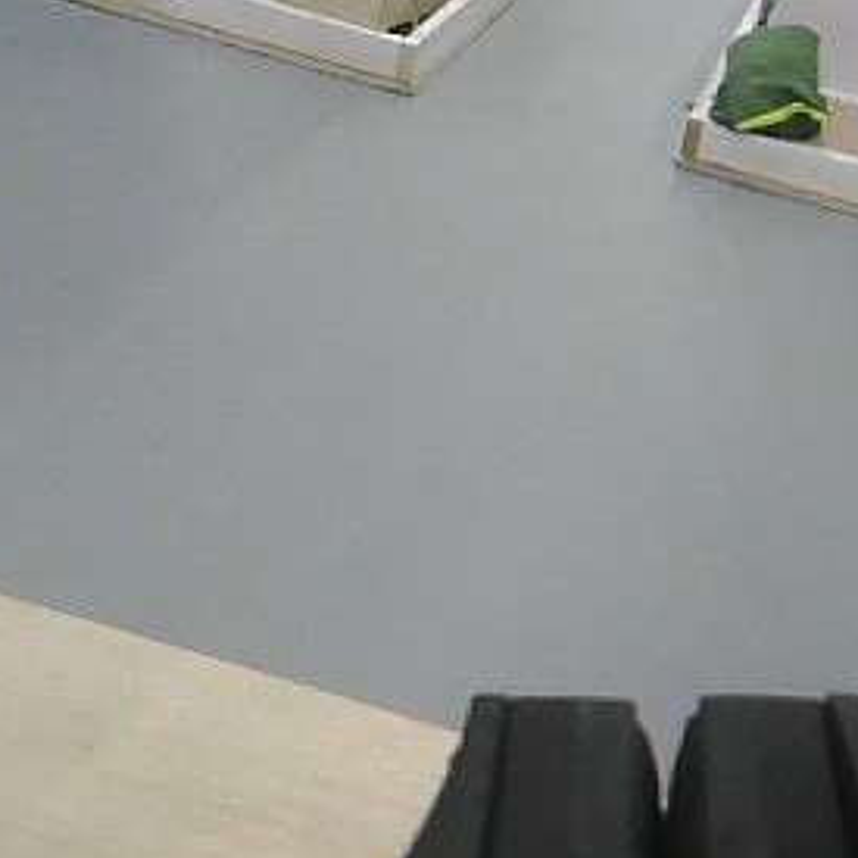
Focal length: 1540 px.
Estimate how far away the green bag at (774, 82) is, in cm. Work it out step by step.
Real size: about 17.8 cm
Edges: (722, 82), (819, 82)
Size in pixels = 819 - 722 = 97 px
Distance from the camera = focal length * real size / size in pixels = 1540 * 17.8 / 97 = 282.6 cm
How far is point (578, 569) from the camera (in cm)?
173.9
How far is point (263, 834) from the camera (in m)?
1.302
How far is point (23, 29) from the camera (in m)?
2.682
